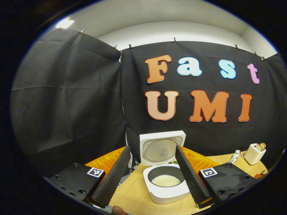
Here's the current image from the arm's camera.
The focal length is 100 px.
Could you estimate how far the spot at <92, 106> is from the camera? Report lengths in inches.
~29.3 in
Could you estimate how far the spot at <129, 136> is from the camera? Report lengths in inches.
~44.8 in
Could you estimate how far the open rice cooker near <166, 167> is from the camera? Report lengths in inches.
~18.6 in
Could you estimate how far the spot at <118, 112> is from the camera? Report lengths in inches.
~41.9 in
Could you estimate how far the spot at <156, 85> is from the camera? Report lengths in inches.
~36.1 in
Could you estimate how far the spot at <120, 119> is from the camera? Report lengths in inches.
~42.3 in
